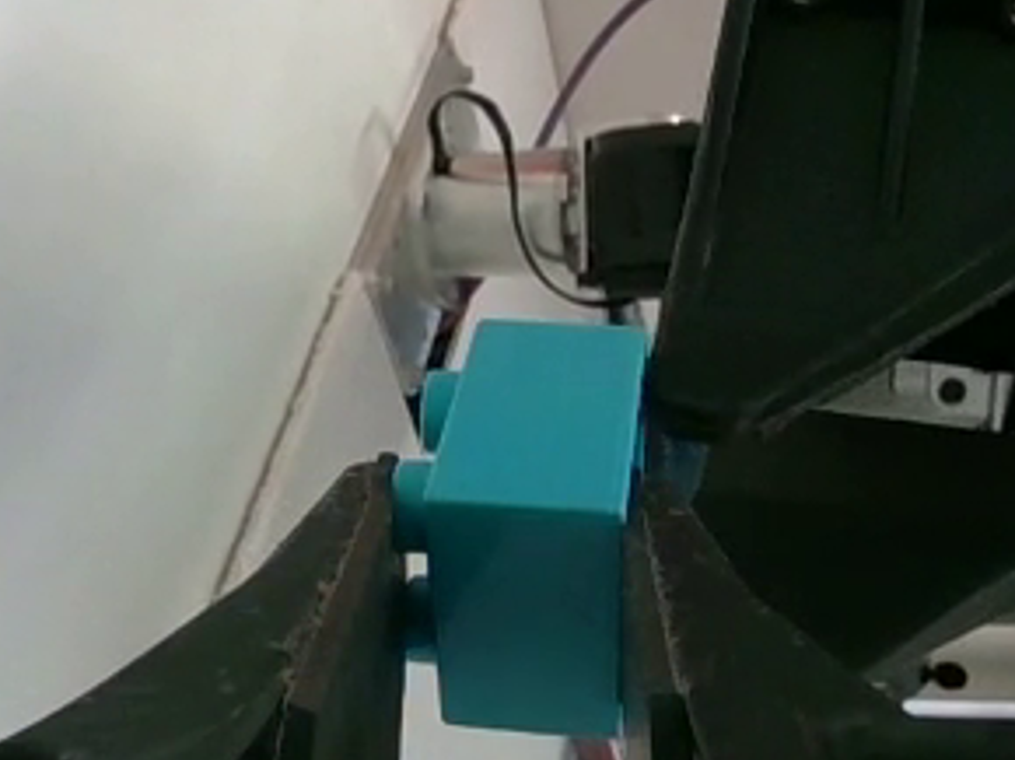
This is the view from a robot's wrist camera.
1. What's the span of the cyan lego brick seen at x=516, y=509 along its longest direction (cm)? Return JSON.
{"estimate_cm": 4.3}
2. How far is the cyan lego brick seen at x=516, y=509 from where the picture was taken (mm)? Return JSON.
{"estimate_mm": 128}
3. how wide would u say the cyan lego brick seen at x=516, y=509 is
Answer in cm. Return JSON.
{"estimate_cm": 2.1}
